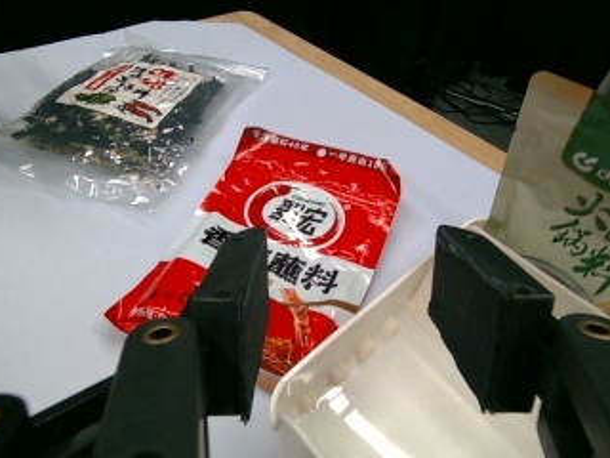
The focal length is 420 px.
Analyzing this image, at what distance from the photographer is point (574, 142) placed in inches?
8.00

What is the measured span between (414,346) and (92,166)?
0.306 m

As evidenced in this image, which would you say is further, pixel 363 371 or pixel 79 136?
pixel 79 136

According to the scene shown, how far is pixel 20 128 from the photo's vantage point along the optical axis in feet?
1.255

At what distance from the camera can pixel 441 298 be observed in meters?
0.094

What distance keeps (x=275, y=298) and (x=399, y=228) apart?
0.445 ft

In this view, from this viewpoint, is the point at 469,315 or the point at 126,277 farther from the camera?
the point at 126,277

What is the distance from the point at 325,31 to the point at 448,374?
5.394 feet

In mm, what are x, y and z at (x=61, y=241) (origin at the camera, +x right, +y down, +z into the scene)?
(-187, 10, 323)

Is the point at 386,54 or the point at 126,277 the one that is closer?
the point at 126,277

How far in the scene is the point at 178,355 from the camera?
0.205 ft

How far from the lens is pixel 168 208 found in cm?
35.5

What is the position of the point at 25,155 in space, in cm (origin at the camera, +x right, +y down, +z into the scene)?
(-24.7, -6.5, 37.1)

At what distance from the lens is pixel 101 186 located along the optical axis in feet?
1.179

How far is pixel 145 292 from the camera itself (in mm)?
282

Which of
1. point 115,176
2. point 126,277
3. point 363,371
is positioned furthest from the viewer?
point 115,176

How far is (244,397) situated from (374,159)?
1.012 ft

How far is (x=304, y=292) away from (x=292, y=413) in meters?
0.094

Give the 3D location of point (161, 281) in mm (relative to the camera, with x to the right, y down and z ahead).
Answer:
(-98, 36, 285)

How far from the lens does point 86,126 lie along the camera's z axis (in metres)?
0.384

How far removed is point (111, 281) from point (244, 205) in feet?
0.391

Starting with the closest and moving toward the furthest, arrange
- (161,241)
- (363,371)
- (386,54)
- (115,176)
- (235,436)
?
(235,436) → (363,371) → (161,241) → (115,176) → (386,54)

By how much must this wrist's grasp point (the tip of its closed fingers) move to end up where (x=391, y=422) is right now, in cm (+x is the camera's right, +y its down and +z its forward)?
(4.0, 10.9, 13.4)

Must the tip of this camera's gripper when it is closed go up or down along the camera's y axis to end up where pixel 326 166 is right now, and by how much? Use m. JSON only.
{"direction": "up", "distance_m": 0.062}

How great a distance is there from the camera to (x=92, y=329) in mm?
276

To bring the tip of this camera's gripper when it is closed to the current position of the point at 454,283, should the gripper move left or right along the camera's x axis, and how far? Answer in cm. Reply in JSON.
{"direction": "right", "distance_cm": 2.0}

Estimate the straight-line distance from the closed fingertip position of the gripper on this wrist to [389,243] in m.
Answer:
0.246
